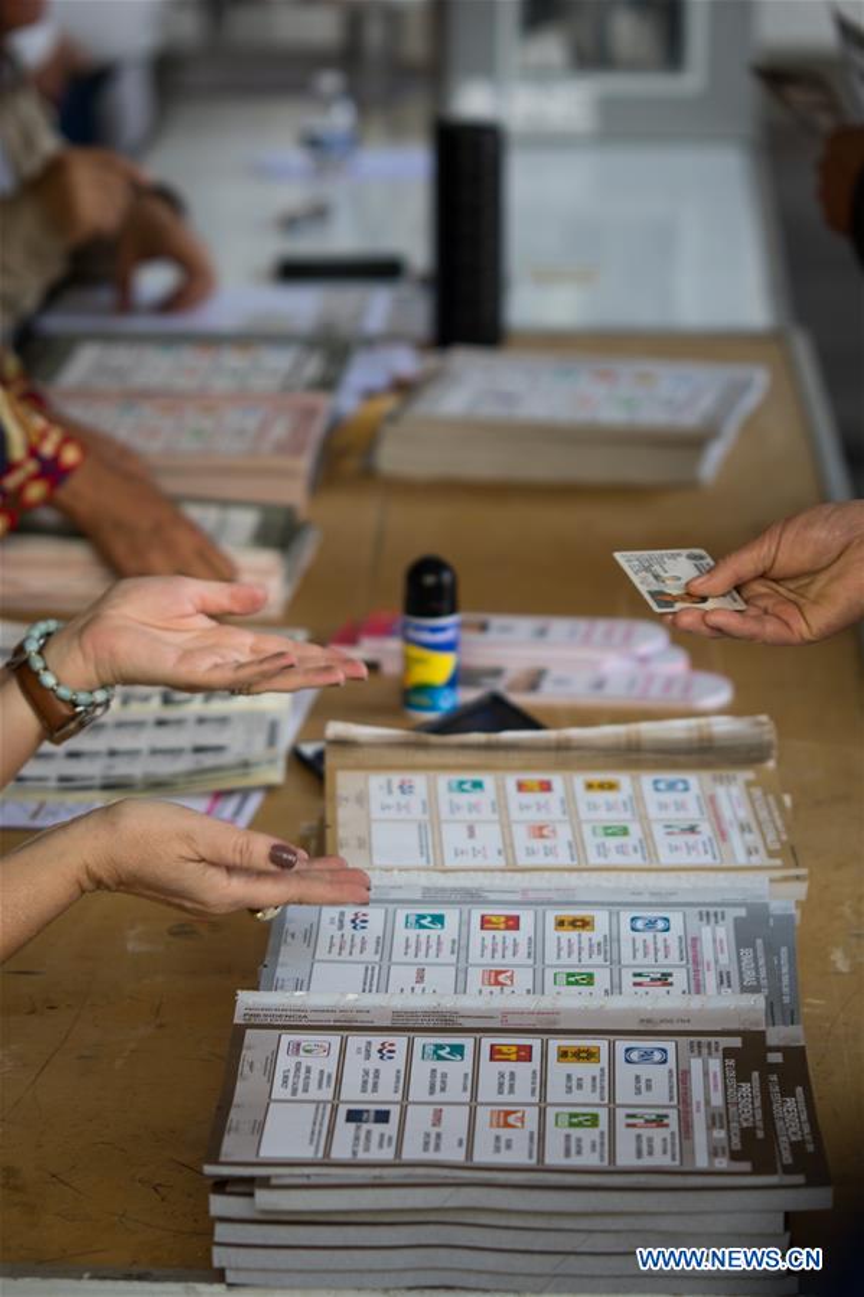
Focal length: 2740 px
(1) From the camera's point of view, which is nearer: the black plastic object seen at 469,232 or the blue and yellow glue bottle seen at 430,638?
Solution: The blue and yellow glue bottle
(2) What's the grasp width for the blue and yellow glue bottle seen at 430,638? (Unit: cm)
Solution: 3 cm
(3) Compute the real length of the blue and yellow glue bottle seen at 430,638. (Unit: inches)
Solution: 4 in
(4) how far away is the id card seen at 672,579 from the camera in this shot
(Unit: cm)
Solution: 153 cm
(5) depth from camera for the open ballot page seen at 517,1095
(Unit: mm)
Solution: 1338 mm
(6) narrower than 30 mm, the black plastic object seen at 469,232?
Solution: No
